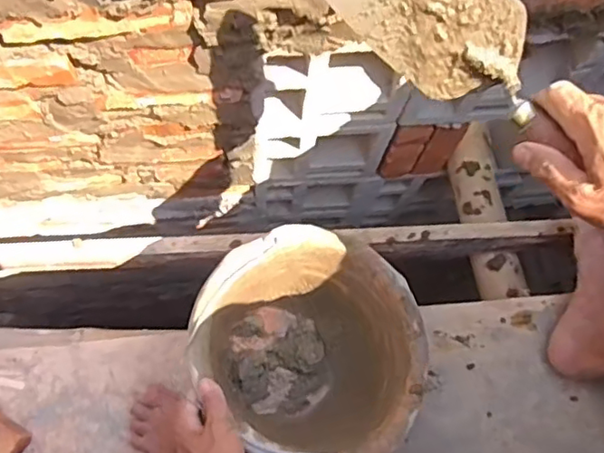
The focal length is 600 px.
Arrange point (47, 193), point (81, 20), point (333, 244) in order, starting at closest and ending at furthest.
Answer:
1. point (81, 20)
2. point (333, 244)
3. point (47, 193)

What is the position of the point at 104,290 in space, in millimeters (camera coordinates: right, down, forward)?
(-643, 208, 1879)

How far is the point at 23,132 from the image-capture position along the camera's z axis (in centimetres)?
73.4

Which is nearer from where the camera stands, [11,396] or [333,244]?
[333,244]

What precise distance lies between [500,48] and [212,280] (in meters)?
0.352

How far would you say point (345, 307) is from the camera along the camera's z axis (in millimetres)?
753

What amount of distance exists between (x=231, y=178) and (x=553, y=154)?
1.977 feet

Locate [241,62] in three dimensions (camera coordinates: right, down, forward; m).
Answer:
(-0.067, -0.179, 0.647)

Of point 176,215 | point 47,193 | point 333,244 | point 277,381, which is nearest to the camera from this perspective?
point 333,244

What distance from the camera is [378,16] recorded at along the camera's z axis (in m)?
0.467

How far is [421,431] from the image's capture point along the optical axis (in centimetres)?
79.0

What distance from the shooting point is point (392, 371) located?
0.699m

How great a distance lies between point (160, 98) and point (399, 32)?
32.5cm

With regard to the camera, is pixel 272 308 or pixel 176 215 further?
pixel 176 215

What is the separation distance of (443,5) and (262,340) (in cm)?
48.3

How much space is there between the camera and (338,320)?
77.7 centimetres

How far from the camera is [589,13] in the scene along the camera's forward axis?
636 mm

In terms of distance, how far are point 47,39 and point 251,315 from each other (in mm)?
414

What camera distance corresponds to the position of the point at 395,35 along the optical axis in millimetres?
476

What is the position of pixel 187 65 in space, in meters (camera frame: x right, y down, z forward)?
(-0.126, -0.177, 0.644)

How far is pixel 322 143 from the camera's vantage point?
89.2 cm

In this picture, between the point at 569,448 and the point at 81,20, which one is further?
the point at 569,448

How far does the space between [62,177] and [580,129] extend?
718 mm
